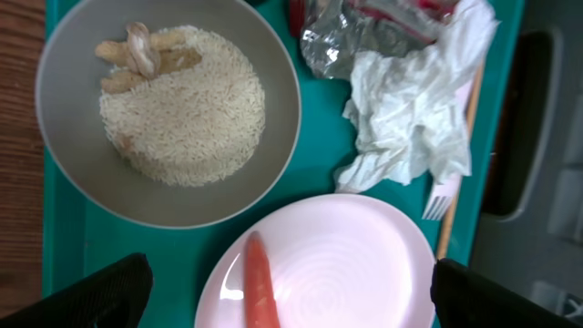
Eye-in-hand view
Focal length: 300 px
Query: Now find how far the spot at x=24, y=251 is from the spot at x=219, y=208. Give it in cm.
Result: 12.4 centimetres
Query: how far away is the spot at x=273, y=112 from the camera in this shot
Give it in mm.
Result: 182 millimetres
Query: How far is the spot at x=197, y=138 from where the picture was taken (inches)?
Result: 7.2 inches
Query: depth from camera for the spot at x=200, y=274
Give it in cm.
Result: 20.7 centimetres
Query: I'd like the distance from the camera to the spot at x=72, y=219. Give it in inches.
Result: 6.9 inches
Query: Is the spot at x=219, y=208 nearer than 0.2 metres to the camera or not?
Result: yes
